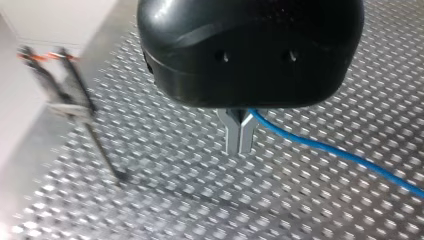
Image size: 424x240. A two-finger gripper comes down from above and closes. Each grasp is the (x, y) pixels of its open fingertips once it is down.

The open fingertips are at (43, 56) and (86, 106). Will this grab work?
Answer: Yes

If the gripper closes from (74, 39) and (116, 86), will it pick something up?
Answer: No

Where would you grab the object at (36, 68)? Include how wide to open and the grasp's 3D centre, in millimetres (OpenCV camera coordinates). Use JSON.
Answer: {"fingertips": [[29, 97], [92, 75]], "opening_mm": 46, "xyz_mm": [-112, -30, 225]}

